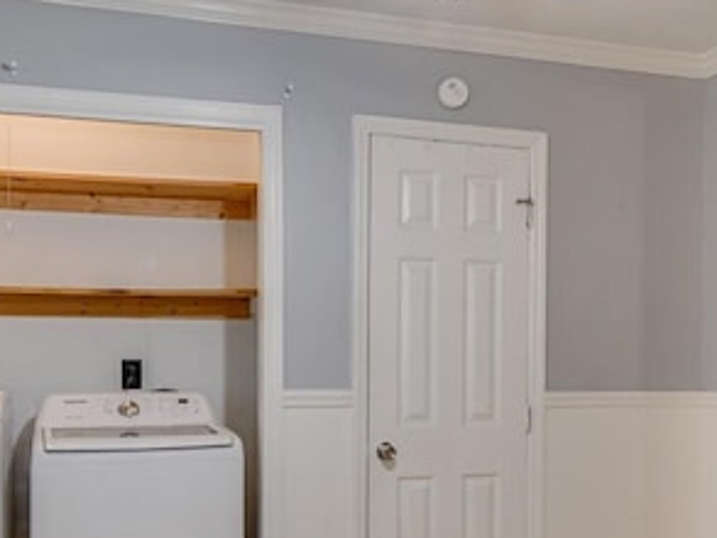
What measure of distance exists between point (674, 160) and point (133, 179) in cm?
211

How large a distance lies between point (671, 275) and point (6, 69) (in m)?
2.50

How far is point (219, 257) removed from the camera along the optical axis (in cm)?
434

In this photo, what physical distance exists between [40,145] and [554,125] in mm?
2046

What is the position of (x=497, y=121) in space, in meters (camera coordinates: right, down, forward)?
(0.52, -0.54, 3.78)

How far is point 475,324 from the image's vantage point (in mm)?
3683

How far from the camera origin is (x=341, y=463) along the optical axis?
3503 mm

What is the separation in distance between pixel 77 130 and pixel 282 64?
1.13 meters

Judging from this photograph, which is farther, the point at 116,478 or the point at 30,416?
the point at 30,416

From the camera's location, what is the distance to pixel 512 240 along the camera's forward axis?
374 centimetres

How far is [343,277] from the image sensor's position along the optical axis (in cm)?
356

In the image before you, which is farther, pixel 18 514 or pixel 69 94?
pixel 18 514

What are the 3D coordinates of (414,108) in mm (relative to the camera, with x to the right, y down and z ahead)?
(207, -572, 3695)

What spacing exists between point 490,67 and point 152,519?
201cm

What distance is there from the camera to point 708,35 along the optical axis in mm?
3758

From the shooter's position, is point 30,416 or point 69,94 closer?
point 69,94

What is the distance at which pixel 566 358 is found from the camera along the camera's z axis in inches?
148

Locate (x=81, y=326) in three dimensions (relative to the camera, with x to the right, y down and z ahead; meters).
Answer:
(-1.11, 0.24, 4.16)

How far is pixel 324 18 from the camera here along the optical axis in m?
3.59

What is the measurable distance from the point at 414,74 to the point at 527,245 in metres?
0.74

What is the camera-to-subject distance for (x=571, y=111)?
3868mm
